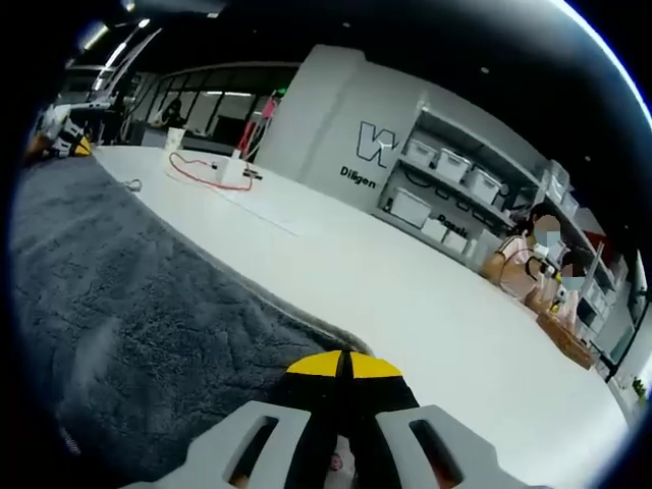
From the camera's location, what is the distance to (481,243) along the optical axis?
114.4 centimetres

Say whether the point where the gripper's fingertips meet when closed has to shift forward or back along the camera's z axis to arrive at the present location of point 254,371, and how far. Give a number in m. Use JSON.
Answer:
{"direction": "back", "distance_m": 0.038}

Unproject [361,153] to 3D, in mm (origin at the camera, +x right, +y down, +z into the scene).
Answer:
(270, -1192, 2343)

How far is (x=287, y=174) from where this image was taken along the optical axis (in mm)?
2464

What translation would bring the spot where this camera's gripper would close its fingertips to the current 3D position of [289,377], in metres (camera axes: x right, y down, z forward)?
(-0.032, -0.003, -0.049)

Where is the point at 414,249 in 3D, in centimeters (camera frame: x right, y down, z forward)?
(22.6, -1.5, 61.8)

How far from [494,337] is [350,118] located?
8.741 feet

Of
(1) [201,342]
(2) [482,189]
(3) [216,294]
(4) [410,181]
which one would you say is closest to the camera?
(1) [201,342]

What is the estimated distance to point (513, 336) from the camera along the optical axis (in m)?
0.29

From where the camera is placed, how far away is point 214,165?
1.696 ft

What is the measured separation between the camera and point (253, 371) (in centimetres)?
8.9

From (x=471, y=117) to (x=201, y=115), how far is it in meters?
4.90

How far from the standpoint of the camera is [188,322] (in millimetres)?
92

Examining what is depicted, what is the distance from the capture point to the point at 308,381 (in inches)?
3.01

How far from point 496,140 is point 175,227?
3.02 m

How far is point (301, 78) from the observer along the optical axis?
6.751 feet

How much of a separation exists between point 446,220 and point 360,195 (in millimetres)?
1073

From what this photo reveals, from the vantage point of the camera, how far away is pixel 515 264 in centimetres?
78.9

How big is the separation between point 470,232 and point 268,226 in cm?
257.7

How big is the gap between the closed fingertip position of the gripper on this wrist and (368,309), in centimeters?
6.7

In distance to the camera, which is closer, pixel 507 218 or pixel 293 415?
pixel 293 415

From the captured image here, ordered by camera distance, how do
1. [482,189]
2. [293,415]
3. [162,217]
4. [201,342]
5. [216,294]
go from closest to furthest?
[293,415]
[201,342]
[216,294]
[162,217]
[482,189]

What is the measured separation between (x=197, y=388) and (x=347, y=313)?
0.422 ft

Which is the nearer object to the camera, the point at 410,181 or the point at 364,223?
the point at 364,223

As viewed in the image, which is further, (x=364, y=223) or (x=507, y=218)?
(x=507, y=218)

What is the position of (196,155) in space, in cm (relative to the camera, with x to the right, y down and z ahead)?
(-51.9, -36.2, 60.0)

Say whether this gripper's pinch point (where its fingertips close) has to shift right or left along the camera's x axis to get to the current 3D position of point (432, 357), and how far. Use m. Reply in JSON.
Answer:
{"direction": "right", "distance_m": 0.070}
